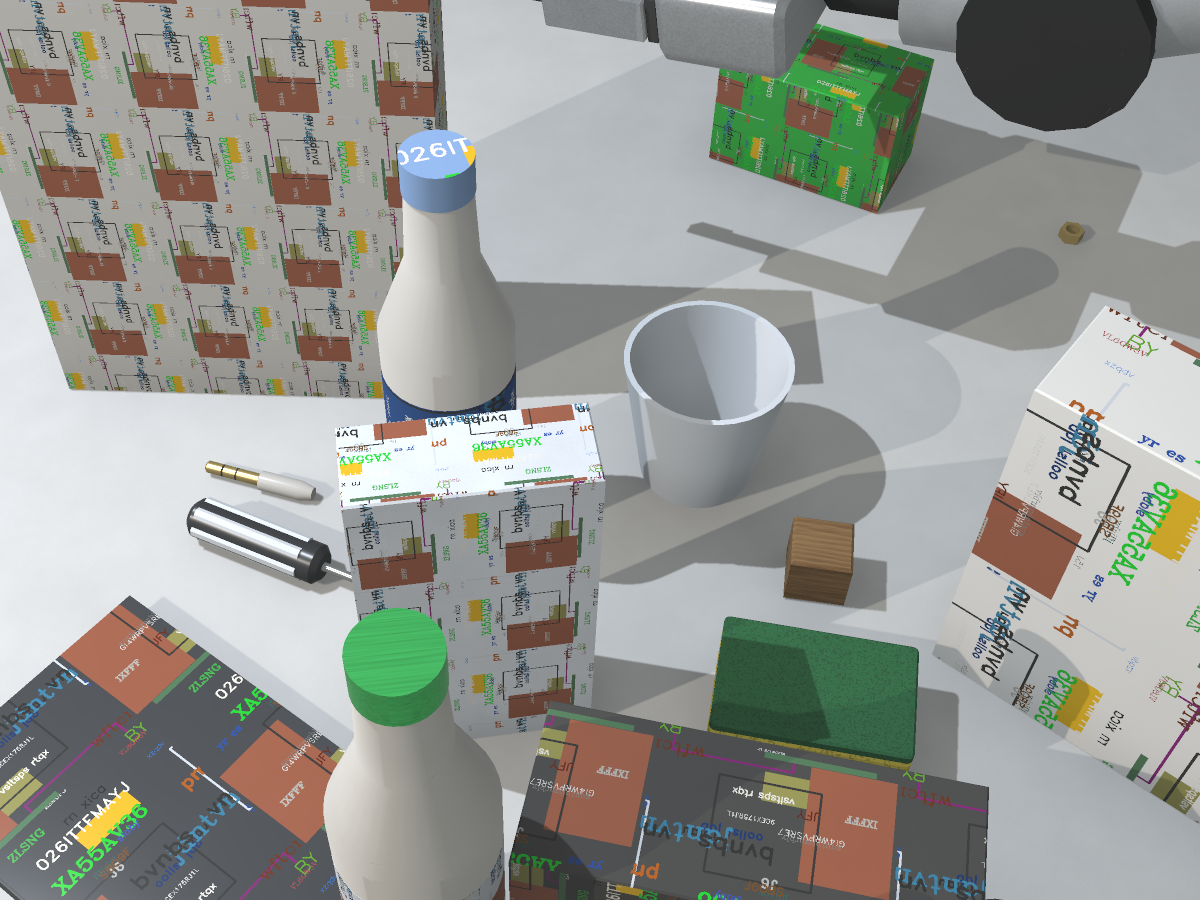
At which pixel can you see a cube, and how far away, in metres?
(819, 560), 0.703 metres

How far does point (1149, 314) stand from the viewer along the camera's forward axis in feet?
2.836

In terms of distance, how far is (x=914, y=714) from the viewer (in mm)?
647

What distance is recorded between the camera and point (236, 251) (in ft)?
2.355

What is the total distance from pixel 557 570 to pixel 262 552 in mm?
196

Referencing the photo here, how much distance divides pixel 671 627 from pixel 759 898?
0.199 meters

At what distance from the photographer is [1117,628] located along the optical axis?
61.3 centimetres

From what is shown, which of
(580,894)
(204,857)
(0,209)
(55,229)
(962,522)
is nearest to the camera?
(580,894)

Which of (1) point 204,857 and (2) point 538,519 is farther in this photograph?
(1) point 204,857

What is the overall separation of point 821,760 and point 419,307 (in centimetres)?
24.2

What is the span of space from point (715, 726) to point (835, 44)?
0.459 meters

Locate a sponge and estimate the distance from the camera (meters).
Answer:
(816, 692), 0.652 meters

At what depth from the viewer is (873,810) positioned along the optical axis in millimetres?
552

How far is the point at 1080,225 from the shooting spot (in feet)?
2.962

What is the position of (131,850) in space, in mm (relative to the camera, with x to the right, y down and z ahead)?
(-195, 167, 615)

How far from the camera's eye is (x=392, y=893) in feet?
1.587

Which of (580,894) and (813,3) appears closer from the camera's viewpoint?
(580,894)

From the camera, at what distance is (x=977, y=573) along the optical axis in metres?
0.649

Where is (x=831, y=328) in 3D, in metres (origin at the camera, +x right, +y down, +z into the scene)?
(0.132, -0.070, 0.847)
